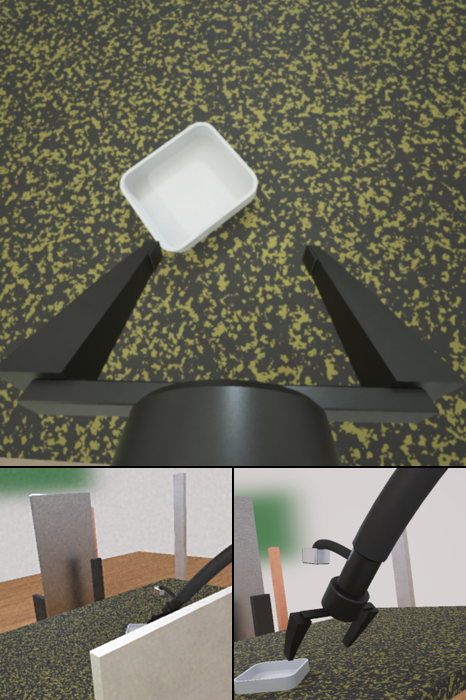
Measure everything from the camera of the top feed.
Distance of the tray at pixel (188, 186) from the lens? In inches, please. Depth: 7.1 in.
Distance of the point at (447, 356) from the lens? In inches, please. Depth: 5.7 in.
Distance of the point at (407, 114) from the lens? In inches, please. Depth: 7.2 in.
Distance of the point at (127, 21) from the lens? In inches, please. Depth: 9.0 in.
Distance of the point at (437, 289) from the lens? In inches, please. Depth: 6.0 in.
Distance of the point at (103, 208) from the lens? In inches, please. Depth: 7.3 in.
